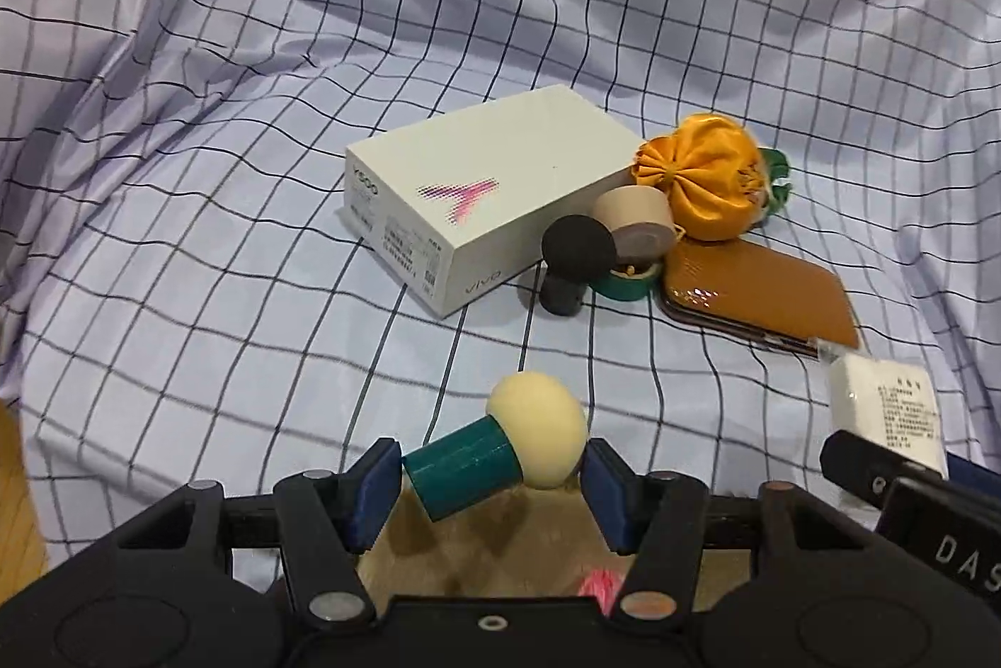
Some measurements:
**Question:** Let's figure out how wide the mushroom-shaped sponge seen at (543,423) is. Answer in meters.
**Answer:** The mushroom-shaped sponge seen at (543,423): about 0.023 meters.

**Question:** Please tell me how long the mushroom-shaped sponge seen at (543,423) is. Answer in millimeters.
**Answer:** I'd say 34 millimeters.

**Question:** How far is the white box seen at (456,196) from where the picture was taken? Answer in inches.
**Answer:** Looks like 9.8 inches.

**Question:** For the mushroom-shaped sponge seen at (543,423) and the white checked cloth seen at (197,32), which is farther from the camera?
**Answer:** The white checked cloth is further.

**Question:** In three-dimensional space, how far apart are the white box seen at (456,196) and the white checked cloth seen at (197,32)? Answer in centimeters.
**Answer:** Approximately 30.2 centimeters.

